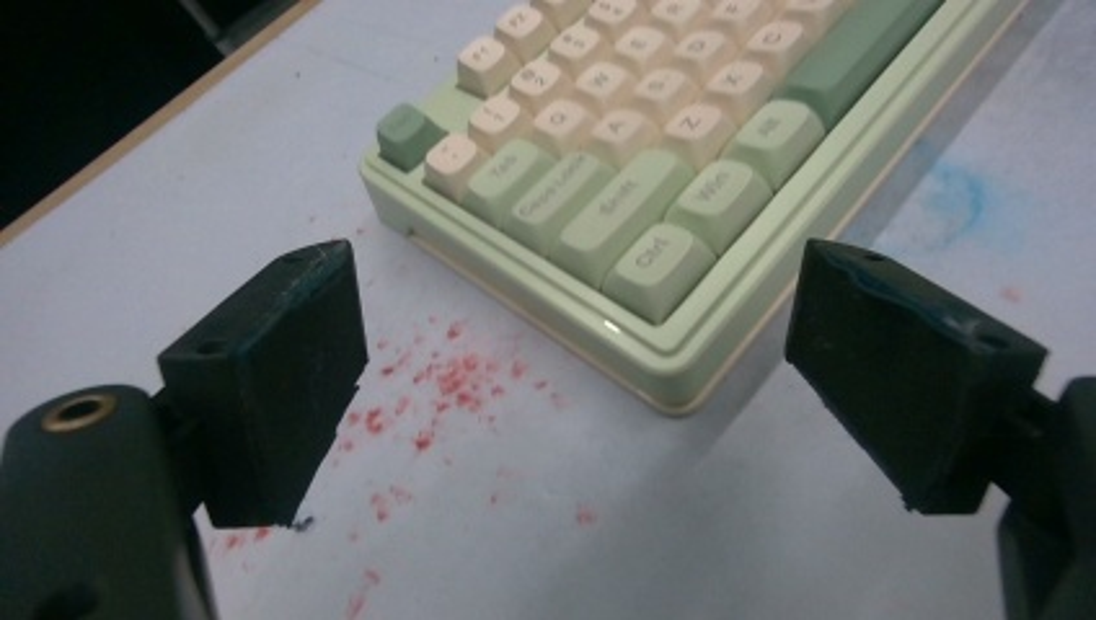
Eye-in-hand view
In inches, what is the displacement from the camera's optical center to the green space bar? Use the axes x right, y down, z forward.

(2.9, -2.4, 5.6)

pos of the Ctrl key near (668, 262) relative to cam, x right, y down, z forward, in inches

(1.1, -0.4, 5.0)

